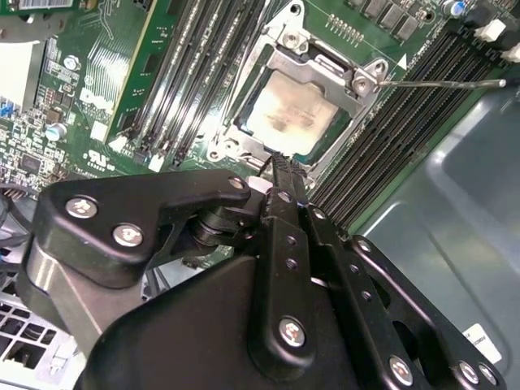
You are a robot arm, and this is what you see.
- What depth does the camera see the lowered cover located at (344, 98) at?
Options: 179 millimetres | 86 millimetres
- 179 millimetres
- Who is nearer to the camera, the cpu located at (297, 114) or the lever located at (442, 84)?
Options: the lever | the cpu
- the lever
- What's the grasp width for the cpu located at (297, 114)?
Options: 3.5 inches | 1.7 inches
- 1.7 inches
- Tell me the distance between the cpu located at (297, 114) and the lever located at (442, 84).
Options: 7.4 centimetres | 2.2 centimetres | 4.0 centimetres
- 7.4 centimetres
